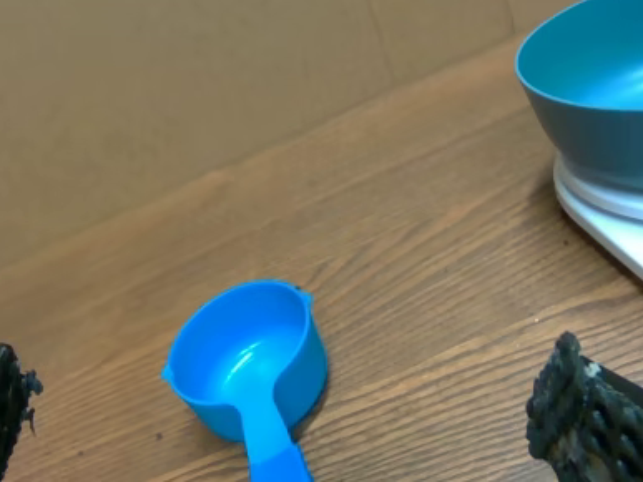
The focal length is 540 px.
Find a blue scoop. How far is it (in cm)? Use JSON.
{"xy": [245, 373], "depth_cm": 33.0}
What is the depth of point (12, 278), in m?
0.590
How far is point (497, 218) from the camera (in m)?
0.367
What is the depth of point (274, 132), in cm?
61.5
